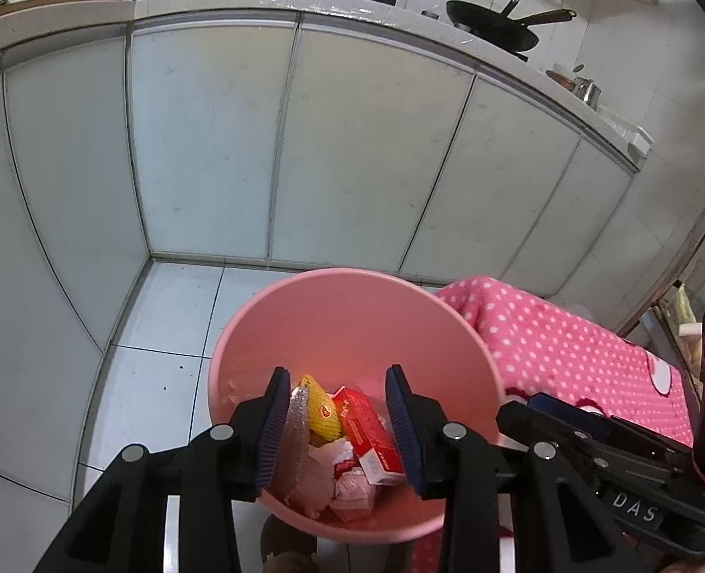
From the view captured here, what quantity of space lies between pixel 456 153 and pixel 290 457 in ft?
2.34

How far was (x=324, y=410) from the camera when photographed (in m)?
0.34

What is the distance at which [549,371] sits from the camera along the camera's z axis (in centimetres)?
25.4

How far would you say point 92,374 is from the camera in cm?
47.5

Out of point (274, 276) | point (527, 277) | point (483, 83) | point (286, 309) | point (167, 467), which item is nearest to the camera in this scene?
point (167, 467)

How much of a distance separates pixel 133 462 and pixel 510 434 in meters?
0.16

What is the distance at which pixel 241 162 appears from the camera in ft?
2.10

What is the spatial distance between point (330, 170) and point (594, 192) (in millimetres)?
861

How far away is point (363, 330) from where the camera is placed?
1.034ft

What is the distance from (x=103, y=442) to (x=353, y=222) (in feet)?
2.71

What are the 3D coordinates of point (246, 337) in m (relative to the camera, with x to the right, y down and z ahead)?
(-0.081, 0.039, 0.223)

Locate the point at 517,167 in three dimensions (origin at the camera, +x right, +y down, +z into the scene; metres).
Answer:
(0.445, -0.323, 0.701)

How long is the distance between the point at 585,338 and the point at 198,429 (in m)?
0.70

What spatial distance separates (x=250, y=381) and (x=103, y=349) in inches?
22.87

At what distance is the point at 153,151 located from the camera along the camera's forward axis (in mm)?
569

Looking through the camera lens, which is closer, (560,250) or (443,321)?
(443,321)

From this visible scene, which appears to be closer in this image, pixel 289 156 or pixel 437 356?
pixel 437 356

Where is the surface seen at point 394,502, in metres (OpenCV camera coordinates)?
(0.042, 0.204, 0.238)

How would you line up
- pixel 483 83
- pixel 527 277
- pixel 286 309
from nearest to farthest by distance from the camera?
1. pixel 286 309
2. pixel 483 83
3. pixel 527 277

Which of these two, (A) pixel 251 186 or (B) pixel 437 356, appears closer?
(B) pixel 437 356

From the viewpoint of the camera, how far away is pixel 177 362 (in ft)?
2.08

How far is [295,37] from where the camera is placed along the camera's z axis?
0.45 m

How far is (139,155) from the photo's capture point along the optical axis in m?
0.56
